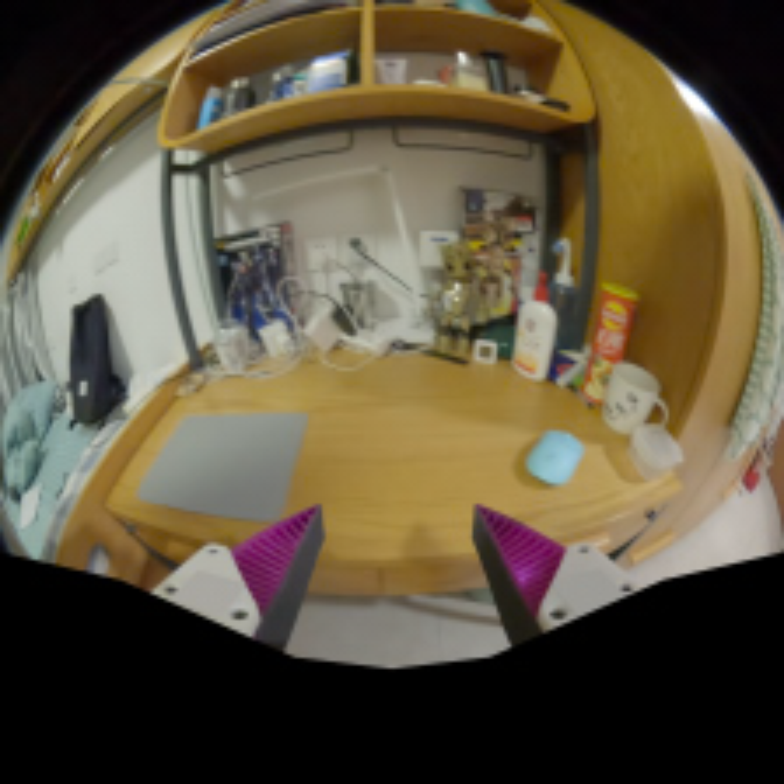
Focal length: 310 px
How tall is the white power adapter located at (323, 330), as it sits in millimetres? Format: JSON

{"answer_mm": 93}

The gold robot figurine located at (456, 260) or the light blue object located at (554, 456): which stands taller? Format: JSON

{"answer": "gold robot figurine"}

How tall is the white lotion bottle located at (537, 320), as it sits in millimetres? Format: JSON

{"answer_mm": 143}

